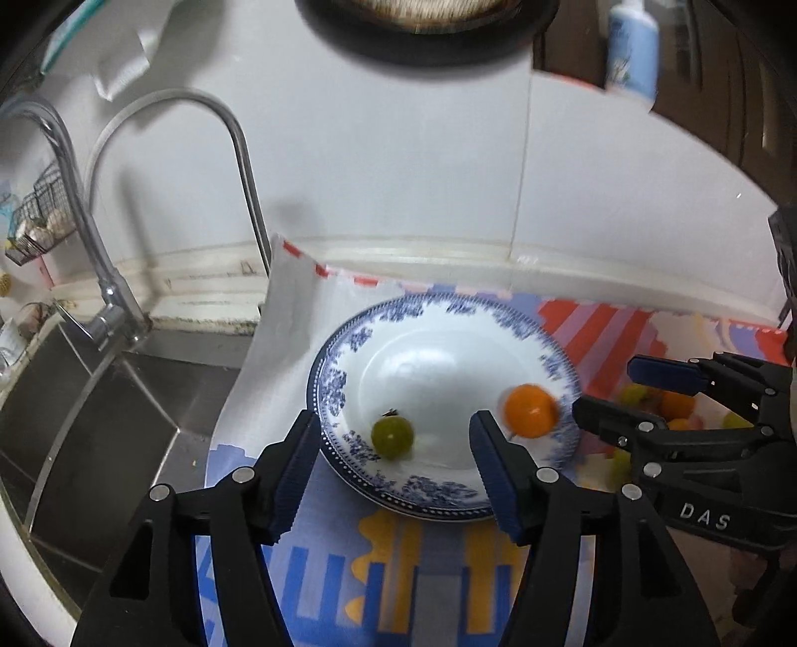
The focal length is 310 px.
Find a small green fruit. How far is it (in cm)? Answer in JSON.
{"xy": [392, 437], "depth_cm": 18.9}
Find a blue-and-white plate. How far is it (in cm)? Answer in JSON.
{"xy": [349, 349], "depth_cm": 26.6}
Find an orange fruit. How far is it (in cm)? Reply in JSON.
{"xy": [531, 411], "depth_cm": 18.5}
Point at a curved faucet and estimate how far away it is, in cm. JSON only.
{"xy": [239, 150], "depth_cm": 16.9}
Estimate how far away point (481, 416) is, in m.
0.11
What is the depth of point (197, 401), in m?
0.26
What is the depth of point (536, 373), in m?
0.24
